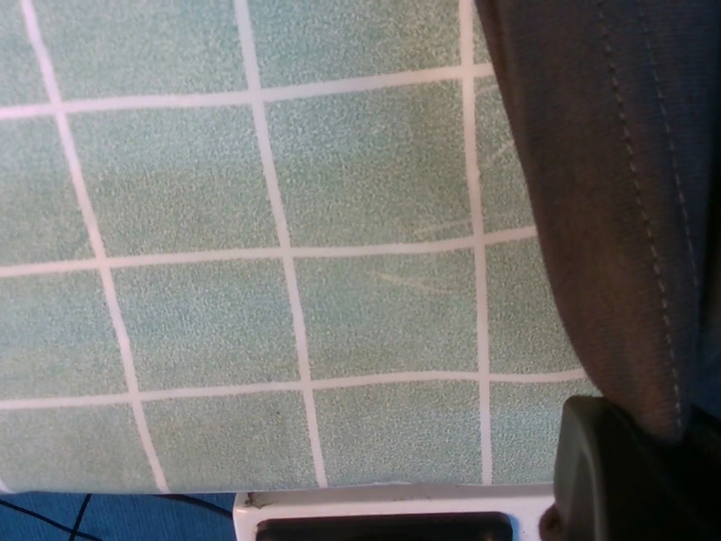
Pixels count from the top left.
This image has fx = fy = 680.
[request] Give me the depth of point x=282, y=181. Reply in plain English.
[reply] The z-distance from the camera to point x=282, y=181 is 0.164 m.
[request] Point x=49, y=463 — depth? Reply in plain English.
[reply] Point x=49, y=463 is at a depth of 0.201 m.
[request] I'm trying to figure out if point x=679, y=385 or point x=370, y=375 is closer to the camera. Which? Reply in plain English.
[reply] For point x=679, y=385 versus point x=370, y=375, closer to the camera is point x=679, y=385.
[request] Which is closer: point x=49, y=36, point x=113, y=466? Reply in plain English.
[reply] For point x=49, y=36 versus point x=113, y=466, closer to the camera is point x=49, y=36.
[request] From where this photo was taken, how far away is point x=347, y=137? Reply in plain English.
[reply] In camera coordinates, point x=347, y=137 has a depth of 0.159 m.
